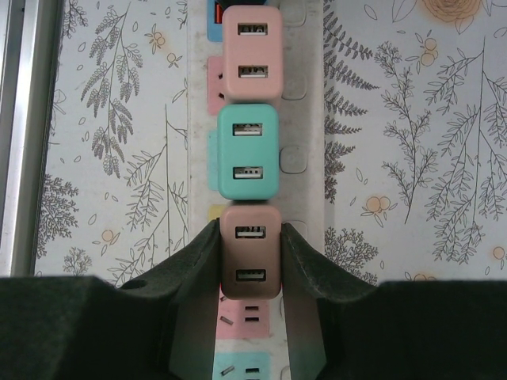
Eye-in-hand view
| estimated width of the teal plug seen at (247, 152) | 2.5 cm |
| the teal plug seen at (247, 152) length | 3.9 cm |
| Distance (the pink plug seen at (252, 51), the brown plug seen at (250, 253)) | 8.3 cm |
